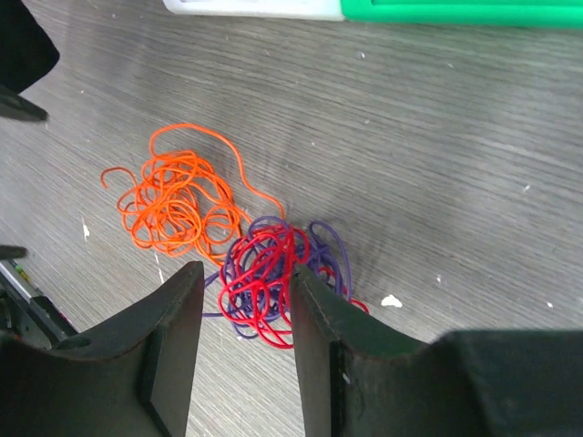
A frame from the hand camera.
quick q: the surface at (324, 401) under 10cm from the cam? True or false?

True.

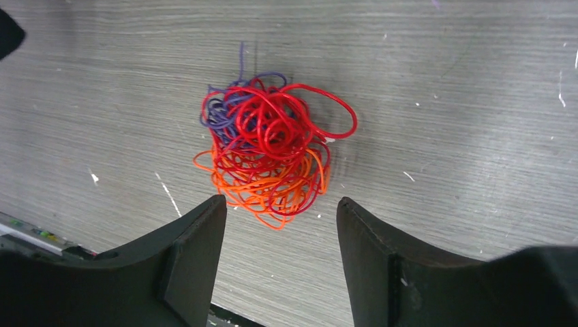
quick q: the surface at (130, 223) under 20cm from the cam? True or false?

False.

